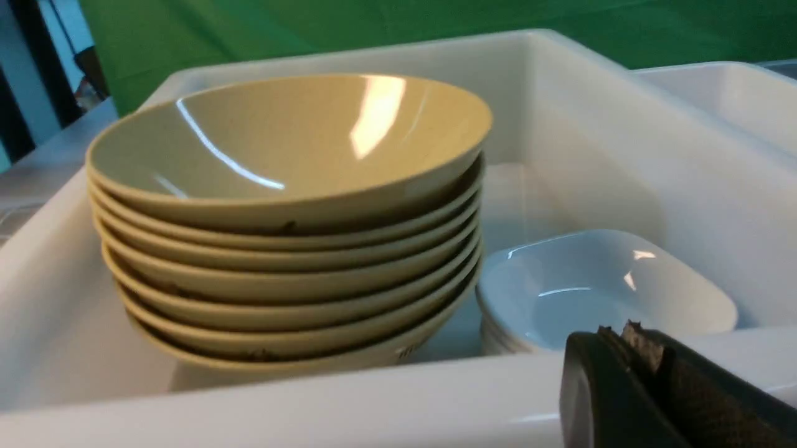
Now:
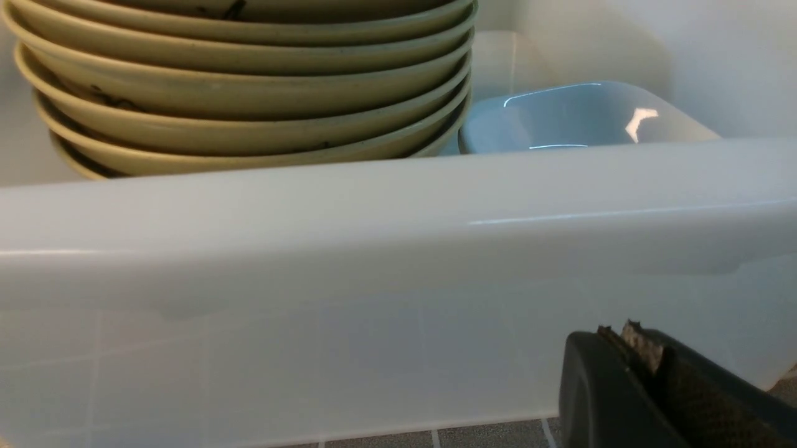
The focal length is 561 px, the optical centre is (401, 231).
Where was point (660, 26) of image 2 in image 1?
[649, 173]
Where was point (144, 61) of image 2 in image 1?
[214, 266]
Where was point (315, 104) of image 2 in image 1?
[350, 289]
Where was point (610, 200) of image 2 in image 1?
hidden
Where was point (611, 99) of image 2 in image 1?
[610, 246]
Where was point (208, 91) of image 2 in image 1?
[264, 286]
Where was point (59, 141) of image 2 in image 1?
[135, 317]
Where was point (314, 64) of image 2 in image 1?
[348, 260]
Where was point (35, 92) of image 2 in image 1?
[118, 280]
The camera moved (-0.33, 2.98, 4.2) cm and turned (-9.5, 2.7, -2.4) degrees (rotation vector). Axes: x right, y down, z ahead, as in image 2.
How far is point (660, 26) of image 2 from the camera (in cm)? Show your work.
Same point in image 1: (649, 173)
Lens distortion: small
With the camera's turn undone = (649, 173) rotated by (9.5, -2.7, 2.4) degrees = (629, 89)
Disparity in y = 89 - 26 = 63 px
Pixels from centre = 89 - 231 = -142 px
Depth = (focal length * move down - pixels from centre * move ahead) / disparity = (561 * 2.98 - (-142) * 4.2) / 63 = (1671.78 - (-596.4)) / 63 = 2268.18 / 63 = 36.0 cm
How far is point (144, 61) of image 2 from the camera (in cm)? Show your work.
Same point in image 1: (214, 266)
Lens distortion: small
With the camera's turn undone = (214, 266) rotated by (9.5, -2.7, 2.4) degrees = (184, 164)
Disparity in y = 164 - 61 = 103 px
Pixels from centre = 164 - 231 = -67 px
Depth = (focal length * move down - pixels from centre * move ahead) / disparity = (561 * 2.98 - (-67) * 4.2) / 103 = (1671.78 - (-281.4)) / 103 = 1953.18 / 103 = 19.0 cm
